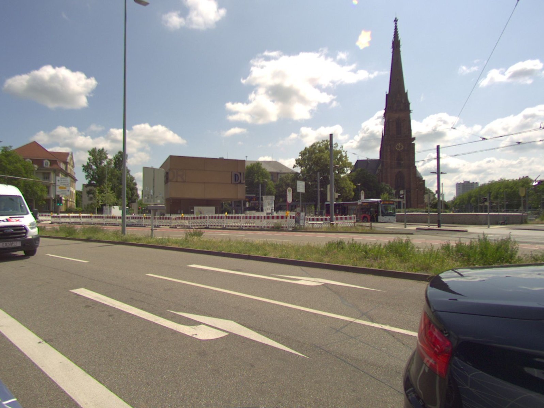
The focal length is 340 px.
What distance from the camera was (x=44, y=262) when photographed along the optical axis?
929cm

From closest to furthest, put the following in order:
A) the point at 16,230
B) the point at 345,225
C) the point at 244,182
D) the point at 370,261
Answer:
1. the point at 370,261
2. the point at 16,230
3. the point at 345,225
4. the point at 244,182

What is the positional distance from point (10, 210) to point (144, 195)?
4906 millimetres

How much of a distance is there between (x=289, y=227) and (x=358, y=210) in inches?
917

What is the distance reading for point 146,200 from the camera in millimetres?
14833

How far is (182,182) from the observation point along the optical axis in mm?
38020

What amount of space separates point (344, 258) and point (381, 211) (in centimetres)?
3363

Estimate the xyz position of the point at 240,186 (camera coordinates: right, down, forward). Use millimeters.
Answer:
(-3765, -2024, 40890)

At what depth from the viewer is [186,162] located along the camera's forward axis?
3825 cm

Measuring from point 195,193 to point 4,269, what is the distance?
30436 mm

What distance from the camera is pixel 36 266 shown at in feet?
28.6

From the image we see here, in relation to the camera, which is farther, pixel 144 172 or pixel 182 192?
pixel 182 192

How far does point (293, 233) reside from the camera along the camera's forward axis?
72.8 feet

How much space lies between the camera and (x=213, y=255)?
1034cm

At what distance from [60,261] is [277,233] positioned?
14410 mm

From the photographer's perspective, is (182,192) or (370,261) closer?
(370,261)

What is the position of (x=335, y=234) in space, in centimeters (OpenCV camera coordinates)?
(394, 181, 2140)

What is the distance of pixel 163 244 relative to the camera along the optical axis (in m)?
12.5

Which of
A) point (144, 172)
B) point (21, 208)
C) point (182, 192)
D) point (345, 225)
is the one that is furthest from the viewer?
point (182, 192)

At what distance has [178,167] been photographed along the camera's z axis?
37.9m

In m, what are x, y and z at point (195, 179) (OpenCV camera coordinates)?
(-8.81, -2.76, 38.59)

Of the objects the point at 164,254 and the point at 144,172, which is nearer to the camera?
the point at 164,254

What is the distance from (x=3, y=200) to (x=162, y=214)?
2863 cm
